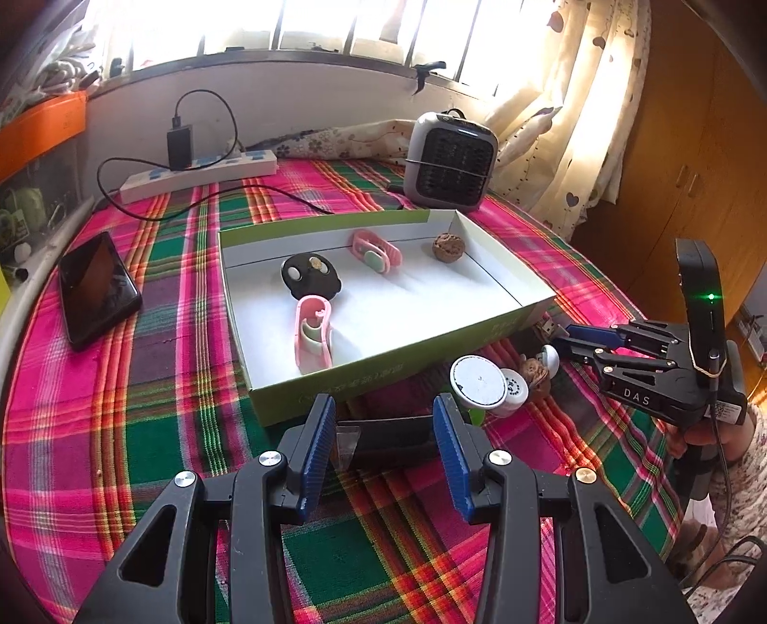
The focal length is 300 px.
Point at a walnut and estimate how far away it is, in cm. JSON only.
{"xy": [448, 247], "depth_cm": 26.4}
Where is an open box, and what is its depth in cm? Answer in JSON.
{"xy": [522, 321], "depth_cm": 21.6}
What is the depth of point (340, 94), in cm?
43.5
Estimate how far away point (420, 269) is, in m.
0.26
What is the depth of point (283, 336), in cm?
17.9
